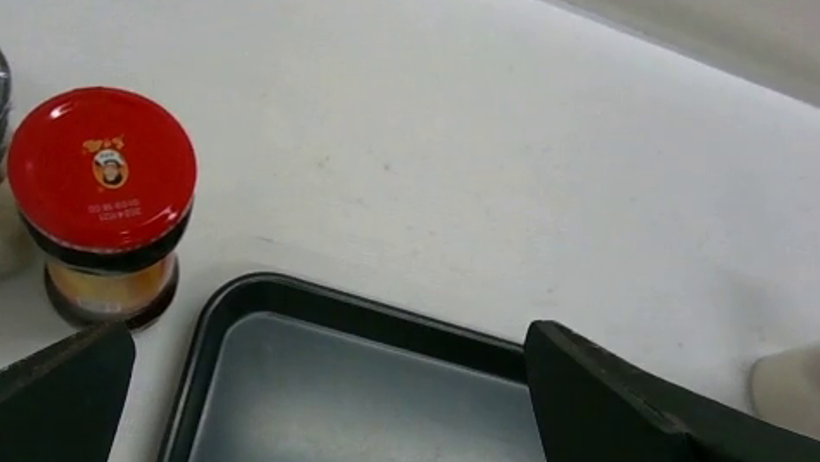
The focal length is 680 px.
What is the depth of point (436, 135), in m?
0.464
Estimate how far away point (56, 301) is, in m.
0.335
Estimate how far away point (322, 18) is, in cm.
47.3
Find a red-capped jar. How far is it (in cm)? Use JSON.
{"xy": [101, 165], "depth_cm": 24.4}
